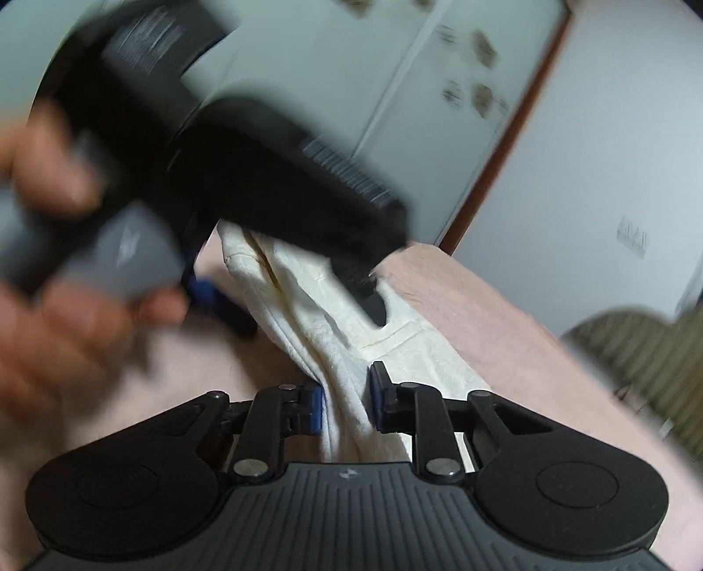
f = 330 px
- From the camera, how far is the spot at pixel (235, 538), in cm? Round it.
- About 4 cm from the camera.
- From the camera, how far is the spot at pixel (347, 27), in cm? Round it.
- About 67 cm from the camera.
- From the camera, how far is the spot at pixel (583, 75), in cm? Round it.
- About 113 cm from the camera.
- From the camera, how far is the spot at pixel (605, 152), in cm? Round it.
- About 115 cm from the camera.
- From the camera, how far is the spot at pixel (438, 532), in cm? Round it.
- About 4 cm from the camera.
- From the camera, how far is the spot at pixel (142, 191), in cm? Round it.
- About 10 cm from the camera.
